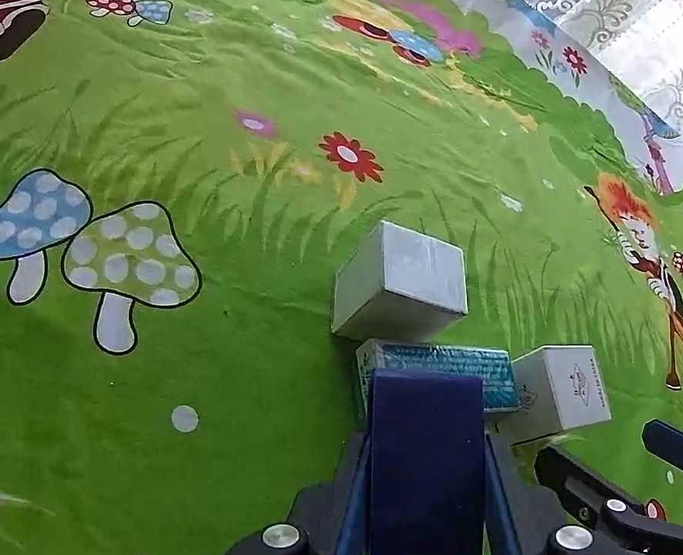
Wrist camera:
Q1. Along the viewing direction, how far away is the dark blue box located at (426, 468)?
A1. 10.6 cm.

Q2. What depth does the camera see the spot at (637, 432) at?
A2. 26.2 cm.

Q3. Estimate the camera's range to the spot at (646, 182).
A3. 49.9 cm.

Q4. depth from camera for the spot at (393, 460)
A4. 10.6 cm.

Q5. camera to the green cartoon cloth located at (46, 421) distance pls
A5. 13.5 cm.

